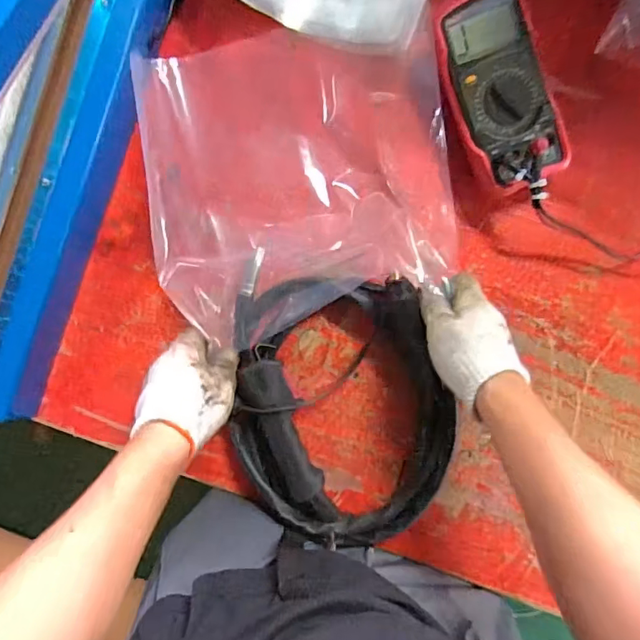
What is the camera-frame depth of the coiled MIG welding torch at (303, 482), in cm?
53.2
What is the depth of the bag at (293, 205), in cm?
53.3
